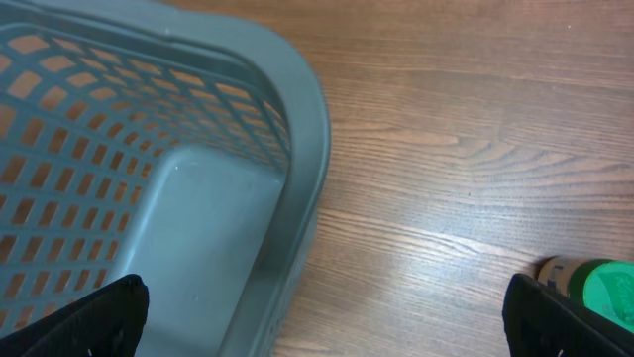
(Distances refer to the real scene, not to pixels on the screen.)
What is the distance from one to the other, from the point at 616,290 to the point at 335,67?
388 millimetres

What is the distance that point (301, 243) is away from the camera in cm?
13.8

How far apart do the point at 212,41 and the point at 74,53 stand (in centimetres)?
16.4

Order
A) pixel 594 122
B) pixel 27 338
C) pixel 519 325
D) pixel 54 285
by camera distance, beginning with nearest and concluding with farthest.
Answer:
1. pixel 27 338
2. pixel 519 325
3. pixel 54 285
4. pixel 594 122

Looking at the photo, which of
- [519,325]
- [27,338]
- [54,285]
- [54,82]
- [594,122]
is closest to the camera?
[27,338]

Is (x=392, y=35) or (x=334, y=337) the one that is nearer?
(x=334, y=337)

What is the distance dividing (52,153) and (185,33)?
0.234 metres

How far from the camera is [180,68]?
0.667ft

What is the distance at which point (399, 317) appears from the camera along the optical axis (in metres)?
0.378

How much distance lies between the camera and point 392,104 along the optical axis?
0.430m

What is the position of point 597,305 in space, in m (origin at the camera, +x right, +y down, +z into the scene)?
(0.241, 0.109, 0.275)

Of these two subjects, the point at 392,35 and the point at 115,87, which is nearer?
the point at 115,87

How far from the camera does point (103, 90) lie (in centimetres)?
31.4

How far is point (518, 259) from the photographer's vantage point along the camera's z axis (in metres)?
0.368

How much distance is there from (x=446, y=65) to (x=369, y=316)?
13.25 inches

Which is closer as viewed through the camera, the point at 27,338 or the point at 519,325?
the point at 27,338

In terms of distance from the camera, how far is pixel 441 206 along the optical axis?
0.394 metres

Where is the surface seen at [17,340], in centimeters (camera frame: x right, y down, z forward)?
(-5.8, 3.1, 6.1)

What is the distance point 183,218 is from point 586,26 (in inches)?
22.80

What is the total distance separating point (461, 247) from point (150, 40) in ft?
1.208

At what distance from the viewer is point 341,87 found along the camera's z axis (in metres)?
0.447

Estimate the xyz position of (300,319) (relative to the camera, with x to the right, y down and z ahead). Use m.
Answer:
(-0.022, 0.173, 0.397)

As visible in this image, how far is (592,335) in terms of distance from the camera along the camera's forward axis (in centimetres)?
6.4
